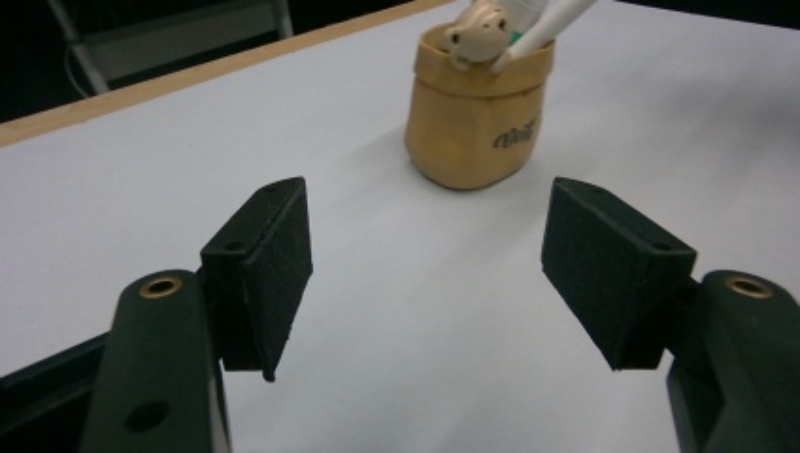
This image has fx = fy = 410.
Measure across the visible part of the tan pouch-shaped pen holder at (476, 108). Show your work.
Real span ≈ 7.5 cm
Edge pixels: (412, 99), (538, 122)
Span in pixels = √((538 − 412)² + (122 − 99)²) = 128 px
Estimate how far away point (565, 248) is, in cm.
8.8
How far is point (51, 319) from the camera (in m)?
0.19
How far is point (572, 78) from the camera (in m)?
0.37
